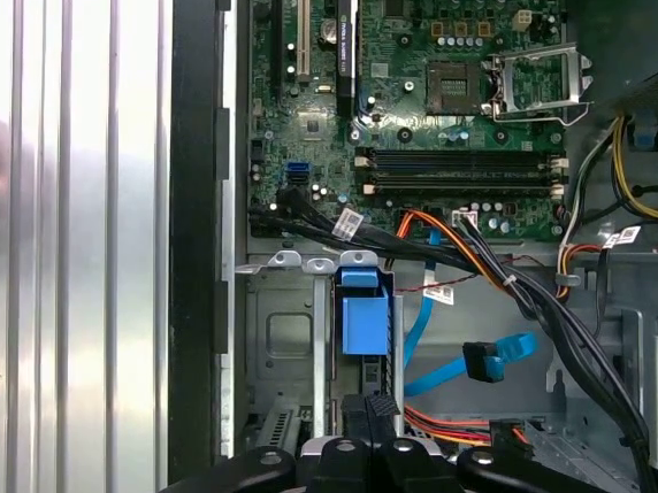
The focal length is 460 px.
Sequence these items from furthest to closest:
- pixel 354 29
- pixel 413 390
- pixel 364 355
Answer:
1. pixel 354 29
2. pixel 413 390
3. pixel 364 355

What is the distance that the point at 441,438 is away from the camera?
0.852 feet

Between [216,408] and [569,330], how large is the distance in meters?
0.20

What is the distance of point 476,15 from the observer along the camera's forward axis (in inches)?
13.87

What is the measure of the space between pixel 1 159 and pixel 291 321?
0.27 m

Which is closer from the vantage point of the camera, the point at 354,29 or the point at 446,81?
the point at 354,29

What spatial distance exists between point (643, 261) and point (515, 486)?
0.689 feet

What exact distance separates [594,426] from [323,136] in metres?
0.29

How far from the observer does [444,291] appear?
308 mm

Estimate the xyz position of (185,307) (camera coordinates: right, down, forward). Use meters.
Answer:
(-0.061, 0.026, 0.194)

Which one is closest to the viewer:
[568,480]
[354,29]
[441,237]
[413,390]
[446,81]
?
[568,480]

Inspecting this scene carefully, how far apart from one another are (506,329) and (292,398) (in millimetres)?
181

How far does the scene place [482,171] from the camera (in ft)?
1.13

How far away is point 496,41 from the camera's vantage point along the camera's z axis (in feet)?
1.15

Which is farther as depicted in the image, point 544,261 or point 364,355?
point 544,261

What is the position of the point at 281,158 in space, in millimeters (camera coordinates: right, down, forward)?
(-37, -68, 352)

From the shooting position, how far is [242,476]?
0.10 m

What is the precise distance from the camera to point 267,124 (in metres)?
0.35

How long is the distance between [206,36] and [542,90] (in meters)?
0.27

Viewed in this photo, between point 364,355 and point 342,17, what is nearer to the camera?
point 364,355

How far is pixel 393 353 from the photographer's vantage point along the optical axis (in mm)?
221

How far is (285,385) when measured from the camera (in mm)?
365

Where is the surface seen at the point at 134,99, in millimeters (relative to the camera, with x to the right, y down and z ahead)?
(-161, -122, 376)
